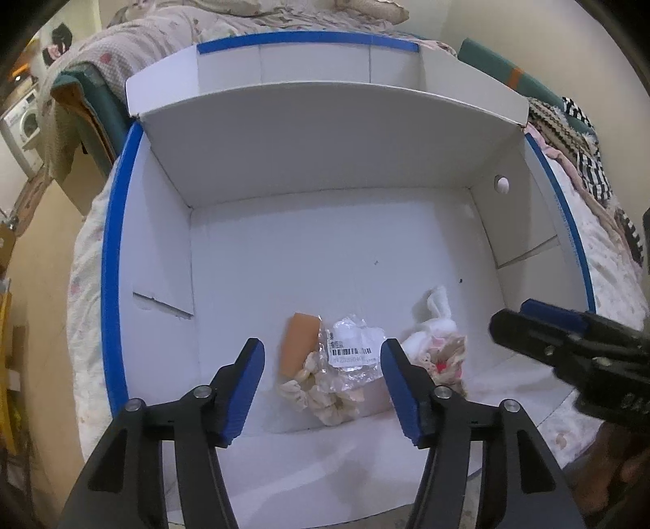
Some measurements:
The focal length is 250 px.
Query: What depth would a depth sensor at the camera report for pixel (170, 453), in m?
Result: 0.089 m
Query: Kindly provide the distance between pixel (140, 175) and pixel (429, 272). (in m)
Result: 0.252 m
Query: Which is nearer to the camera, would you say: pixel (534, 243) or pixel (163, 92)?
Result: pixel (163, 92)
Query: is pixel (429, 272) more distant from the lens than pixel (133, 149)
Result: yes
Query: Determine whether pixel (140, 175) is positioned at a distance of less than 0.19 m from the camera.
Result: yes
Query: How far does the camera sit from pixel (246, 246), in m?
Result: 0.216 m
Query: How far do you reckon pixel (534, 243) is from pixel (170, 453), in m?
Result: 0.336 m
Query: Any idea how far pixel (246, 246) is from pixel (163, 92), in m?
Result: 0.169 m
